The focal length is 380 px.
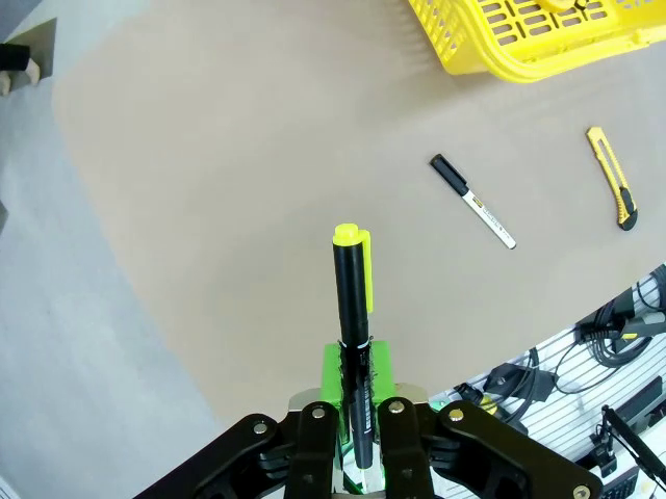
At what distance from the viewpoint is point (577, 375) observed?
0.607 meters

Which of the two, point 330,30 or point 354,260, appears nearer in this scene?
point 354,260

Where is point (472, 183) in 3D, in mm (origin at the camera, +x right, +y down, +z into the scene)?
(155, -75, 386)

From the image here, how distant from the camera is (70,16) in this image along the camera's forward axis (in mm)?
1093

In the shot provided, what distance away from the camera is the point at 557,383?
61.2 cm

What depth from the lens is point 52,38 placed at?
111.6cm

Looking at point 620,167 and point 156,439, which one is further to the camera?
point 156,439

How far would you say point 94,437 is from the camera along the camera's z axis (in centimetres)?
161.0

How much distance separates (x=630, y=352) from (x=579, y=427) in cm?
20.3

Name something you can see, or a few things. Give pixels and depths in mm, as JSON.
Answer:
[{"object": "pen", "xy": [353, 301], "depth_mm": 133}]

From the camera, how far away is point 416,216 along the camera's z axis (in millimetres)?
397

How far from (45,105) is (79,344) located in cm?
109.3

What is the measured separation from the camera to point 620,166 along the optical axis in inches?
14.57

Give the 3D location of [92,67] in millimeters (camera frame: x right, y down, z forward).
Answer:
(-294, -229, 360)

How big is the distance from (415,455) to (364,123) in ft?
1.134

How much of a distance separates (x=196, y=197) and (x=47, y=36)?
1575mm

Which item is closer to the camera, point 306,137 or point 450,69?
point 450,69

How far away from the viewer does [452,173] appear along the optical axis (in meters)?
0.375
